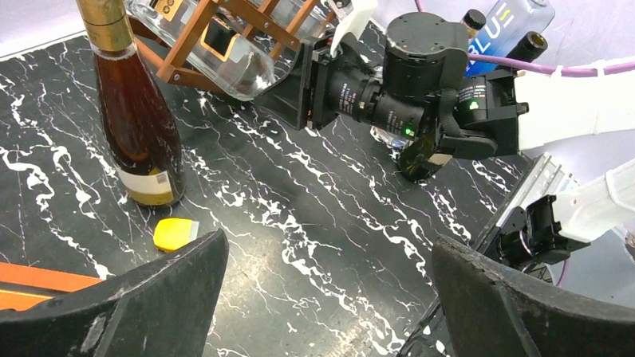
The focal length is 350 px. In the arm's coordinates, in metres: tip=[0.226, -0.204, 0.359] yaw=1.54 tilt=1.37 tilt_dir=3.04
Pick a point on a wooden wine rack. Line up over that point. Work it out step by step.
Wooden wine rack: at (175, 75)
Going straight down, the gripper lands at: (246, 327)
Offset right in the picture: about -0.124 m
Offset up in the picture: about 0.248 m
Picture right, in the arm's axes = (cos(yaw), sin(yaw)) = (cos(1.54), sin(1.54)) = (0.031, 1.000)
Picture up, in the arm's axes = (-sin(yaw), cos(yaw)) = (-1.000, 0.031)
Move = offset right * picture right + offset up * picture up = -0.124 * (0.031, 1.000) + 0.248 * (-1.000, 0.031) = (-0.252, -0.116) m
Target = tip + move = (0.226, -0.204) + (-0.252, -0.116) = (-0.026, -0.320) m
Distance to move = sqrt((-0.252)^2 + (-0.116)^2) = 0.277 m
Lined up before moving (within 0.02 m)? 0.277 >= 0.02, so no
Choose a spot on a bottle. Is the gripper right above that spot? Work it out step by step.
Bottle: at (137, 119)
Going straight down, the gripper lands at: (246, 327)
Offset right in the picture: about -0.137 m
Offset up in the picture: about 0.158 m
Picture right, in the arm's axes = (cos(yaw), sin(yaw)) = (cos(1.54), sin(1.54)) = (0.031, 1.000)
Picture up, in the arm's axes = (-sin(yaw), cos(yaw)) = (-1.000, 0.031)
Move = offset right * picture right + offset up * picture up = -0.137 * (0.031, 1.000) + 0.158 * (-1.000, 0.031) = (-0.162, -0.132) m
Target = tip + move = (0.226, -0.204) + (-0.162, -0.132) = (0.064, -0.336) m
Distance to move = sqrt((-0.162)^2 + (-0.132)^2) = 0.209 m
Lined up (within 0.02 m)? 0.209 >= 0.02, so no
